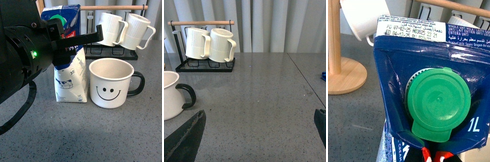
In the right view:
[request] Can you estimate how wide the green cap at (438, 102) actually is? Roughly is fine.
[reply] 28 mm
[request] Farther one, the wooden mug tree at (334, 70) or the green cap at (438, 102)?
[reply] the wooden mug tree
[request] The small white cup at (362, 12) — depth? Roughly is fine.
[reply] 269 mm
